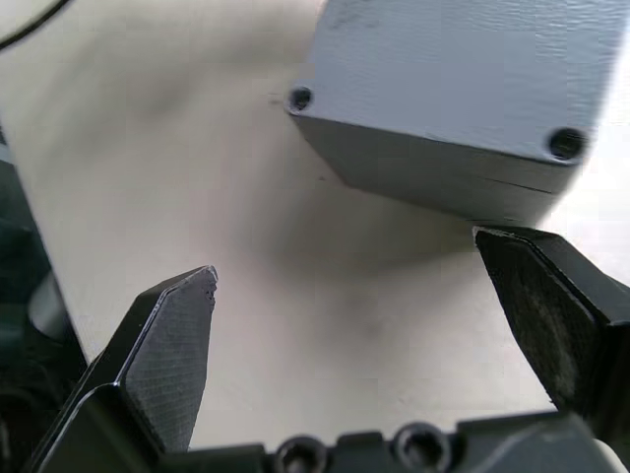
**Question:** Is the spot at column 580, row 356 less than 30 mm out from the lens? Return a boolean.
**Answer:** False

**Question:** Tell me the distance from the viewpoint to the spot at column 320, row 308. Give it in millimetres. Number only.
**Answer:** 144

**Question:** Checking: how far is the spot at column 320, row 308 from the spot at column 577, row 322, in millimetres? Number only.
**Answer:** 91

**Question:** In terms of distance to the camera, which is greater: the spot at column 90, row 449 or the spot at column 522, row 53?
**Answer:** spot at column 522, row 53

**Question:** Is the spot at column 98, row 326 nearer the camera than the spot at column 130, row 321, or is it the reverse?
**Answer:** spot at column 130, row 321

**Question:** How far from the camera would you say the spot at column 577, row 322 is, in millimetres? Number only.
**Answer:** 64

